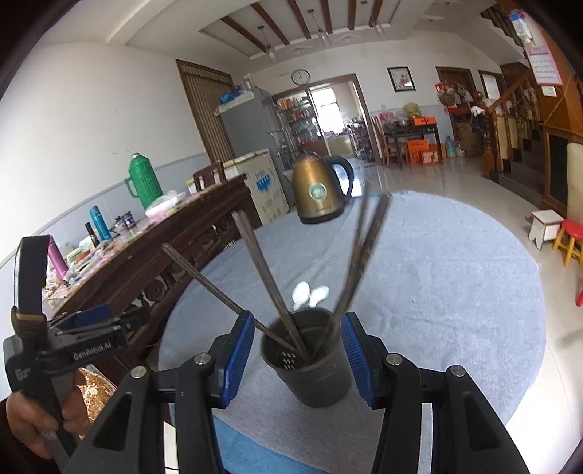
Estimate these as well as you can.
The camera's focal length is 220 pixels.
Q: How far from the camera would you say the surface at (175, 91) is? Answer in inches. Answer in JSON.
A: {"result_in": 67.3}
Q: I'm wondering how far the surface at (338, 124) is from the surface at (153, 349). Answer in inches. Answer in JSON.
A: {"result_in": 189.3}
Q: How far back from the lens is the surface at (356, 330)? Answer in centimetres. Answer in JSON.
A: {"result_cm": 9.8}
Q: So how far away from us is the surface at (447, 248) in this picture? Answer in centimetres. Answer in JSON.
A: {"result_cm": 37.7}
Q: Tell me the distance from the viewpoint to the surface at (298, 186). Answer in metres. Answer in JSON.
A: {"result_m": 0.655}
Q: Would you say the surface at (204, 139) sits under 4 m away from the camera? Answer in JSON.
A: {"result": true}
